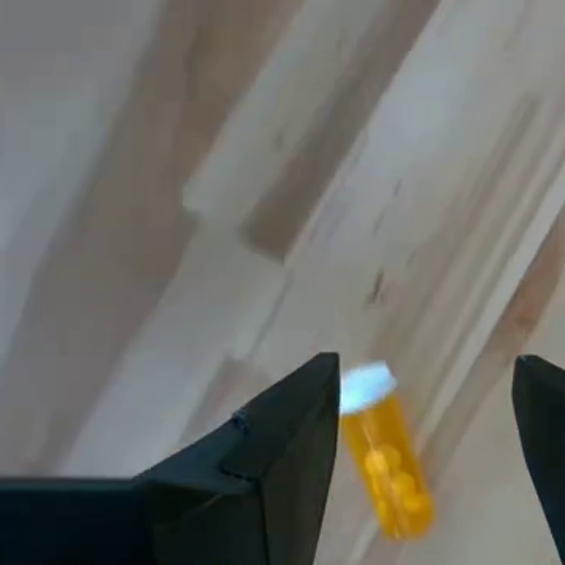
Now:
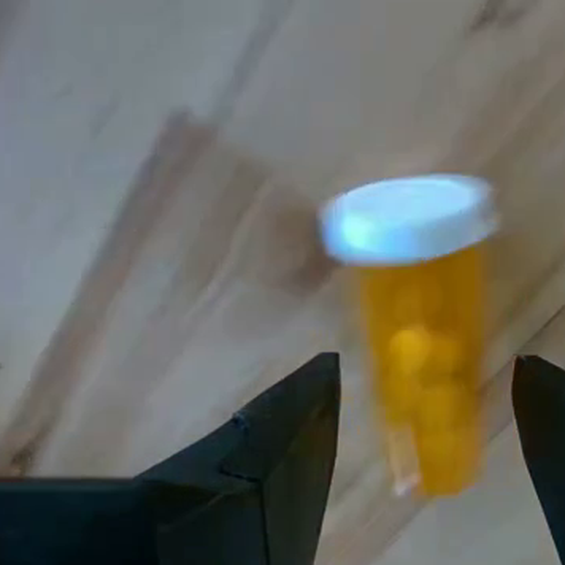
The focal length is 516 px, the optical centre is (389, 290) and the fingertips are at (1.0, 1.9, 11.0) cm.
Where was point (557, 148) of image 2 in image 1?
[415, 347]
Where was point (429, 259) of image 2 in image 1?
[375, 403]
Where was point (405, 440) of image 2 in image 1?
[383, 511]
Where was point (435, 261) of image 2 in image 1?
[378, 403]
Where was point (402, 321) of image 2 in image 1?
[369, 443]
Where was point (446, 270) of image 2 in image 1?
[385, 408]
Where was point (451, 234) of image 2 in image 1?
[382, 386]
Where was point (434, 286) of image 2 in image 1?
[382, 418]
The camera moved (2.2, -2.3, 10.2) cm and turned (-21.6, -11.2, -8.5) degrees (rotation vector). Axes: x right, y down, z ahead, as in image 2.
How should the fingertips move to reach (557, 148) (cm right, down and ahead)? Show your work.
In image 1: (415, 347)
Lens distortion: small
Corrected for the turn = (415, 347) rotated by (21.6, 11.2, 8.5) degrees = (527, 159)
Shift in x = 527 − 557 = -30 px
Pixels from centre = 527 − 389 = 138 px
Depth = (focal length × move right − pixels from centre × move ahead) / shift = (516 × 2.2 − 138 × 10.2) / (-30) = (1135.2 − 1407.6) / (-30) = -272.4 / (-30) = 9.1 cm
Right of the camera = (x − centre x) × depth / focal length = (557 − 389) × 9.1 / 516 = 3.0 cm
Down from the camera = (y − centre y) × depth / focal length = (148 − 290) × 9.1 / 516 = -2.5 cm
Offset = (right, down, depth) − fingertips = (3.0, -2.5, 9.1) − (1.0, 1.9, 11.0) = (2.0, -4.4, -1.9) cm
Between the fingers? no
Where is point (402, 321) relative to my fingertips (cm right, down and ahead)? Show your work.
In image 1: (369, 443)
Lens distortion: small
Corrected for the turn = (369, 443) rotated by (21.6, 11.2, 8.5) degrees = (463, 248)
Shift in y = 248 − 321 = -73 px
Pixels from centre = 248 − 290 = -42 px
Depth = (focal length × move down − pixels from centre × move ahead) / shift = (516 × (-2.3) − (-42) × 10.2) / (-73) = (-1186.8 − (-428.4)) / (-73) = -758.4 / (-73) = 10.4 cm
Right of the camera = (x − centre x) × depth / focal length = (402 − 389) × 10.4 / 516 = 0.3 cm
Down from the camera = (y − centre y) × depth / focal length = (321 − 290) × 10.4 / 516 = 0.6 cm
Offset = (right, down, depth) − fingertips = (0.3, 0.6, 10.4) − (1.0, 1.9, 11.0) = (-0.7, -1.3, -0.6) cm
Between the fingers? maybe
